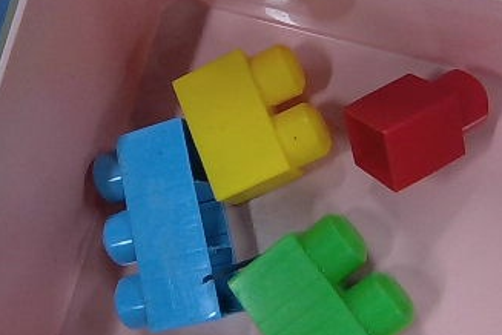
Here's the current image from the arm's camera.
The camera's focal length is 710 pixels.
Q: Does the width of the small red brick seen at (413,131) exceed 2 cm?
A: Yep.
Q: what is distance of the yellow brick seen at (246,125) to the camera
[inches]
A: 12.9 in.
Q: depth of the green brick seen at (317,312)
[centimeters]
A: 30.3 cm.
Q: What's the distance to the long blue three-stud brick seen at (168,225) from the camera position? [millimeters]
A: 334 mm.
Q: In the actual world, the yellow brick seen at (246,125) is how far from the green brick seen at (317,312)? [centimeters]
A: 8.8 cm.
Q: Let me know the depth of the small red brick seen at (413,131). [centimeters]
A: 29.0 cm.
